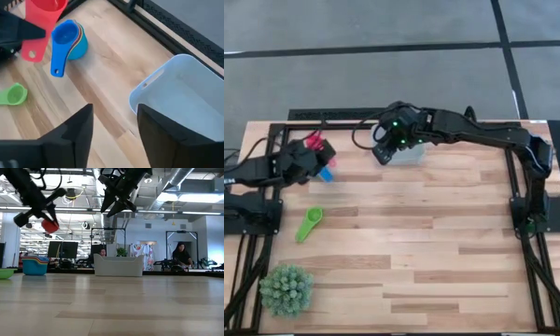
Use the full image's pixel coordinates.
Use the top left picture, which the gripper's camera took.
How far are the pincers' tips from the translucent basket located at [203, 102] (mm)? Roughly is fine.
269 millimeters

